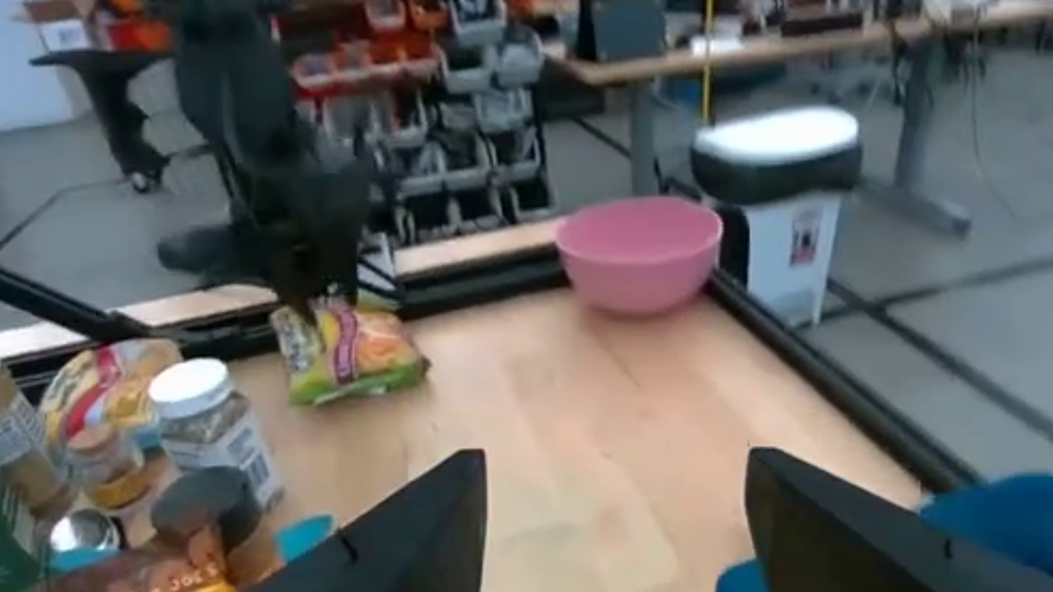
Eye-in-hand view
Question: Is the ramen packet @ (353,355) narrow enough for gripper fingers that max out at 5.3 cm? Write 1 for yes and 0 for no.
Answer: 0

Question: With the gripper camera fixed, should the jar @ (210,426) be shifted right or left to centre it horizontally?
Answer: Right

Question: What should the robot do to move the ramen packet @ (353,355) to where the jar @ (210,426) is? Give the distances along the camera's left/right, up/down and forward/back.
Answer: Left 4.4 cm, down 4.2 cm, back 14.5 cm

